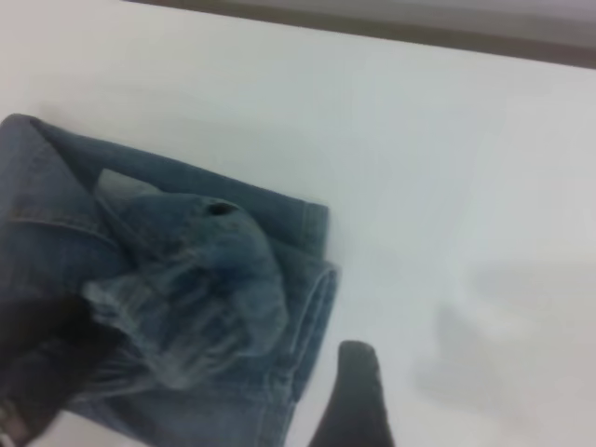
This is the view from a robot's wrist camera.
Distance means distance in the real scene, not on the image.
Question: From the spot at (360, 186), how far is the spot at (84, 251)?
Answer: It comes to 20.5 centimetres.

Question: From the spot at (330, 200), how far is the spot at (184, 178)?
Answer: It comes to 11.6 centimetres.

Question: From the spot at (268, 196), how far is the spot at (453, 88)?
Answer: It comes to 15.8 centimetres.

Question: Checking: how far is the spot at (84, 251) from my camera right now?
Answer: 40.4 centimetres from the camera.

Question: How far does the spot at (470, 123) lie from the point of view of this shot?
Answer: Estimated at 41.4 centimetres.

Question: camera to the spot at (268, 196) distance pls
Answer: Its depth is about 42.9 centimetres.

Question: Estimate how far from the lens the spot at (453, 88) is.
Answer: I'd say 42.0 centimetres.

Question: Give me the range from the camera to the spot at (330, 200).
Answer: That's 42.3 centimetres.

